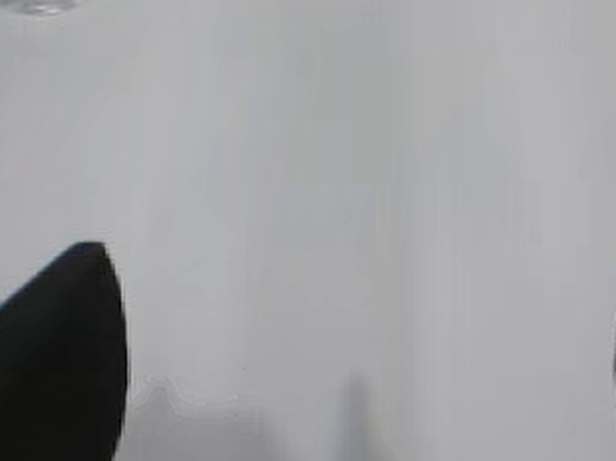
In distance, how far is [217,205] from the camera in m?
0.42

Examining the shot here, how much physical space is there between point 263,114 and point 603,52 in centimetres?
17.1

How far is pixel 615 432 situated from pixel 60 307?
0.992 ft

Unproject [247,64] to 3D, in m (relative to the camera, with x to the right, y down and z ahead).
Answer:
(-0.029, -0.078, 0.458)

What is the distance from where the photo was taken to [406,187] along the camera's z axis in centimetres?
42.1

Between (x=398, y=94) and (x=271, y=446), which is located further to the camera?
(x=398, y=94)

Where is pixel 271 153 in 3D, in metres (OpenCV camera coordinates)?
(-0.016, -0.034, 0.430)

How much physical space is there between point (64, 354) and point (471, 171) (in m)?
0.34

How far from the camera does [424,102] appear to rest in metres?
0.45

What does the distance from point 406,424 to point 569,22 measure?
227 millimetres

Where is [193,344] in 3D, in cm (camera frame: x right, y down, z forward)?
(-4.3, 4.2, 38.1)

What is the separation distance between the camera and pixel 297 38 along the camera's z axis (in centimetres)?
46.7

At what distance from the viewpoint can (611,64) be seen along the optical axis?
46.1 cm

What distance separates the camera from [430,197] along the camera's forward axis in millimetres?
418

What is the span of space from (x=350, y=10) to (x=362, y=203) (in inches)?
4.57

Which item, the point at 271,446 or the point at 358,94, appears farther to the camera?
the point at 358,94

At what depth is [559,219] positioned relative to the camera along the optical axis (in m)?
0.41

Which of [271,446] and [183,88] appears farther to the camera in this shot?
[183,88]

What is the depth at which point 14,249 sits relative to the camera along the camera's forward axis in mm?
404

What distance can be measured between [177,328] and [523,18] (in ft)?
0.76

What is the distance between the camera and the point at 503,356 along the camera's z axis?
1.244 ft
